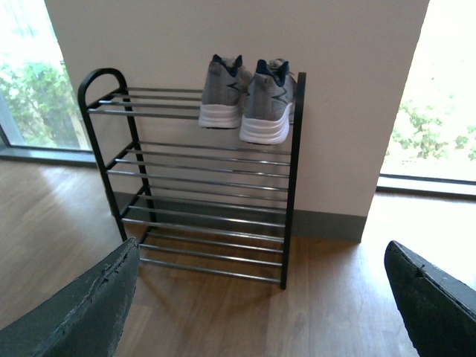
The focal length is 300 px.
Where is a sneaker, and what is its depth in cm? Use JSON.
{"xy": [227, 82], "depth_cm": 55.5}
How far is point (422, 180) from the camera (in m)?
1.177
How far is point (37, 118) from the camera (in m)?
1.400
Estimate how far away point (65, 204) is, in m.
1.217
